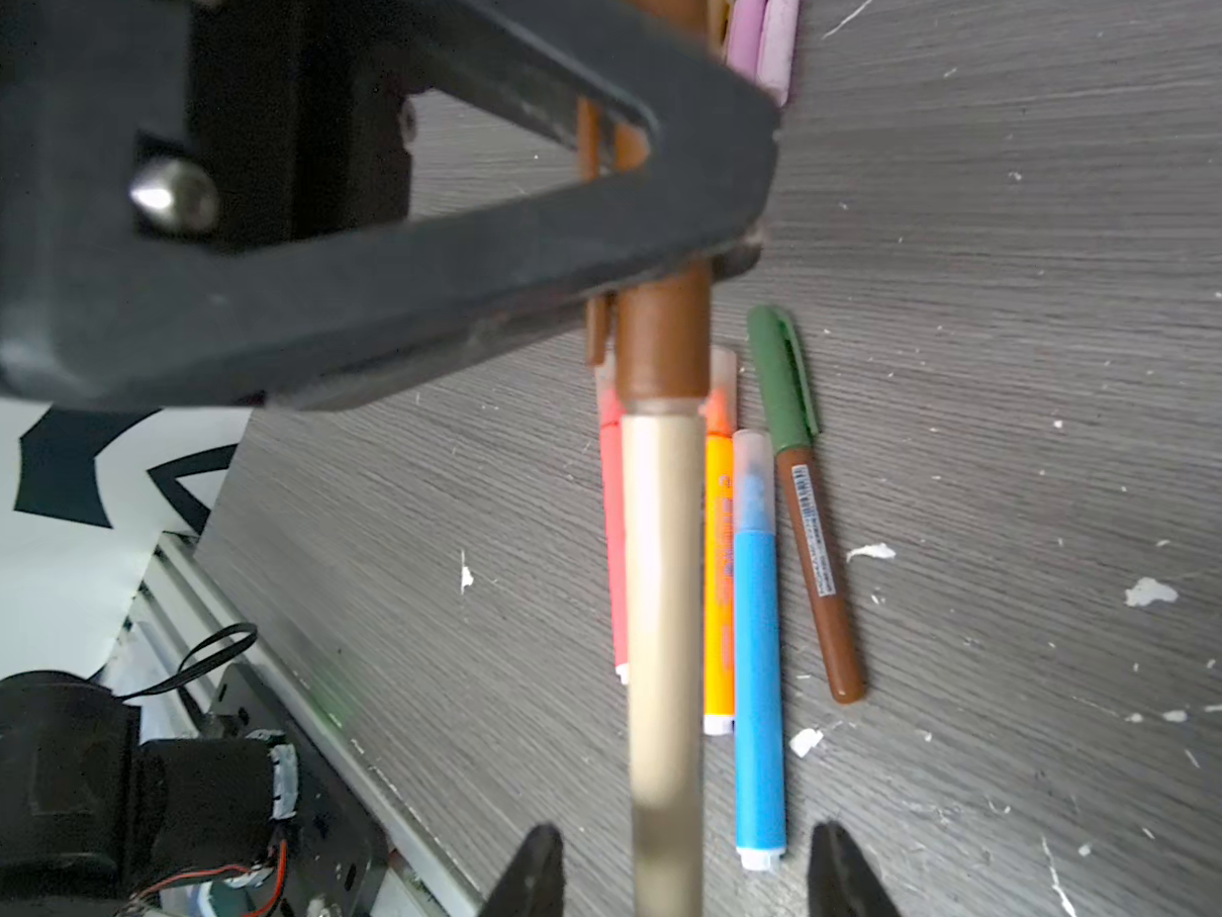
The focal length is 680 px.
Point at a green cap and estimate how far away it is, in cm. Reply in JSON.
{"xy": [769, 329], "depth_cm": 25.3}
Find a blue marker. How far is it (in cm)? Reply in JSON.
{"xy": [756, 577], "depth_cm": 22.9}
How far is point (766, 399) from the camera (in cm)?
24.6
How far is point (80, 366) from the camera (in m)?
0.066
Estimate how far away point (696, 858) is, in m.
0.093
